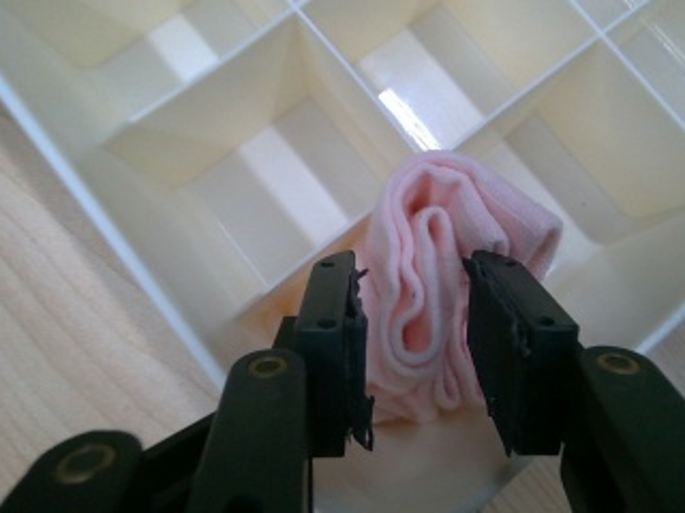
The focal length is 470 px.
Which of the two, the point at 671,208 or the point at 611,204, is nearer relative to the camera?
the point at 671,208

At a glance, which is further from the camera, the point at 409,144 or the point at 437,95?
the point at 437,95

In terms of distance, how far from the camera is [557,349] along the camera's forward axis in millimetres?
67

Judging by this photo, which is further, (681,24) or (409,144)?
(681,24)

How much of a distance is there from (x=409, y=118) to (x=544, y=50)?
0.050m

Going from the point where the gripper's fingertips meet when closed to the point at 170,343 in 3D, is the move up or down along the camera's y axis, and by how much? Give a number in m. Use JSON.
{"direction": "down", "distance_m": 0.024}

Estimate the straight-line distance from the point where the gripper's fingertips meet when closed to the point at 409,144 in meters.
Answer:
0.040

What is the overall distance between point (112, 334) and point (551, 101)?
0.173m

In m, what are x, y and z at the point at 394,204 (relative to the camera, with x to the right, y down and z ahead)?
(0.011, -0.011, 0.095)

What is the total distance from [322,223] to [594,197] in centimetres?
10.0

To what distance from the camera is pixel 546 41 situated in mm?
143

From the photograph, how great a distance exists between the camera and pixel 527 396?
0.069 metres

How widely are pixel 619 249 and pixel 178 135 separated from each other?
0.497ft

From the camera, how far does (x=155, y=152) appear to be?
142mm

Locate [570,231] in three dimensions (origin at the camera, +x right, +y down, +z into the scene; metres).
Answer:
(0.083, -0.009, 0.163)

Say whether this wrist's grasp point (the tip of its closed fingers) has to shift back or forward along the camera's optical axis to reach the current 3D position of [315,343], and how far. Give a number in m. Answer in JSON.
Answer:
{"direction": "back", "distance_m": 0.041}

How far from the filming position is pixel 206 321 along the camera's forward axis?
103mm

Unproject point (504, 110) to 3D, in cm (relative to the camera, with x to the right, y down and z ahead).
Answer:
(4.5, -4.0, 12.5)

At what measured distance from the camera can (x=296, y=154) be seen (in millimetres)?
170

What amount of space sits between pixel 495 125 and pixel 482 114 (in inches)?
1.48

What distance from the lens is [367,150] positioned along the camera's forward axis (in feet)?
0.524

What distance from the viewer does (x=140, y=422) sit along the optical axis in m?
0.162

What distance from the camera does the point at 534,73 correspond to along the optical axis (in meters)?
0.158

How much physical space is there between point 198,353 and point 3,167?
139mm

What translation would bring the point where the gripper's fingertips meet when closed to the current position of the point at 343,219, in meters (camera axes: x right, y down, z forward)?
(-0.016, -0.020, 0.055)
